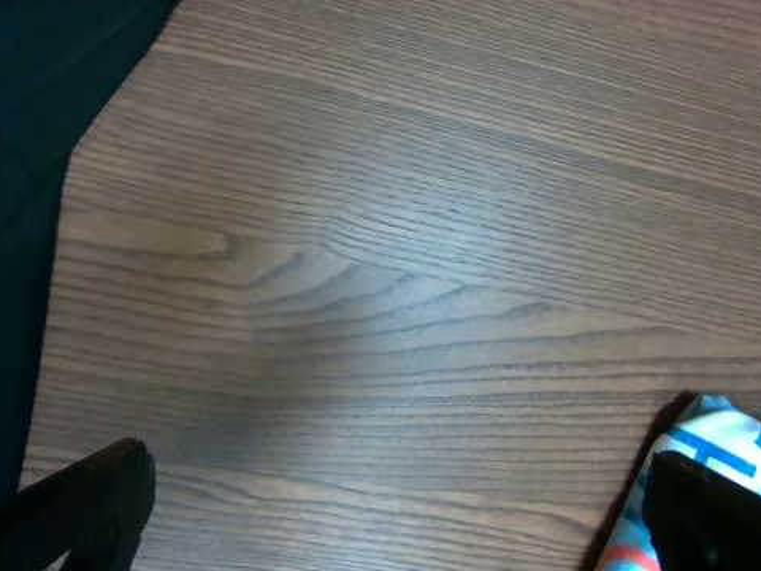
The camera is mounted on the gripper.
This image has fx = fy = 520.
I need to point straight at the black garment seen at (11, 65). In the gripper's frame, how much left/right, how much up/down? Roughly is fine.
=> 18 centimeters to the left and 6 centimeters up
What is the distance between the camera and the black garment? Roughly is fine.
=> 24 centimeters
